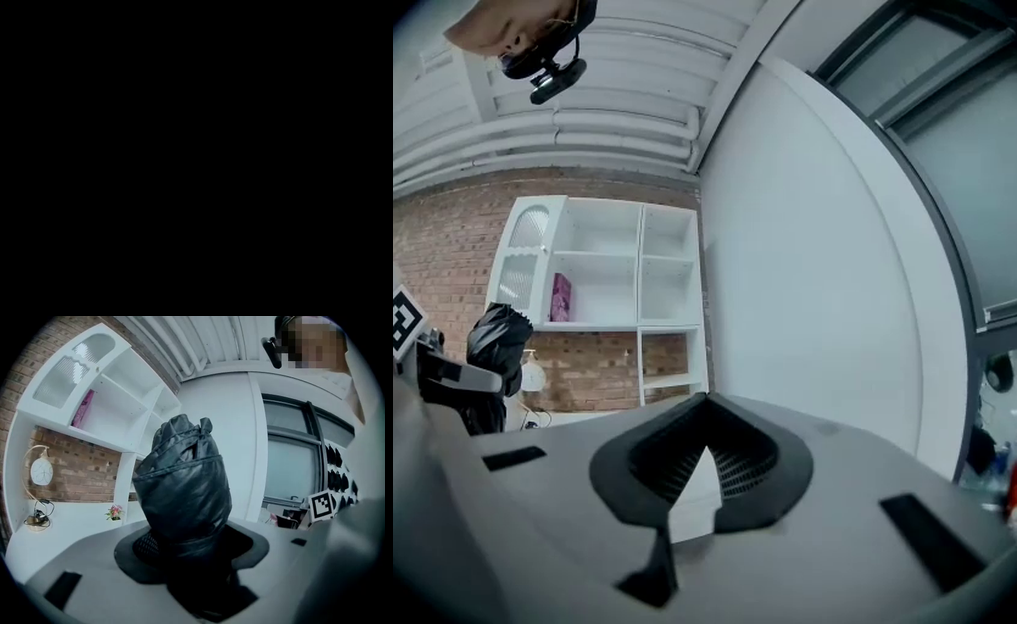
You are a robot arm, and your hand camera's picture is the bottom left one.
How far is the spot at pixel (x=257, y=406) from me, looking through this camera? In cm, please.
About 72.5 centimeters.
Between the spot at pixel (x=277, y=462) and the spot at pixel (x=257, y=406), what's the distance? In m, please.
About 0.702 meters.
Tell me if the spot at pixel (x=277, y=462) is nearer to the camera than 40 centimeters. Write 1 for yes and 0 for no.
0
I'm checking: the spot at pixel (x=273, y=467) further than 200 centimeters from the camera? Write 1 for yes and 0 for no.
0
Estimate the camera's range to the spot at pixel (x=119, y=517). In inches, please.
About 19.0 inches.
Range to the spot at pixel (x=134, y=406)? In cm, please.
About 52.1 centimeters.
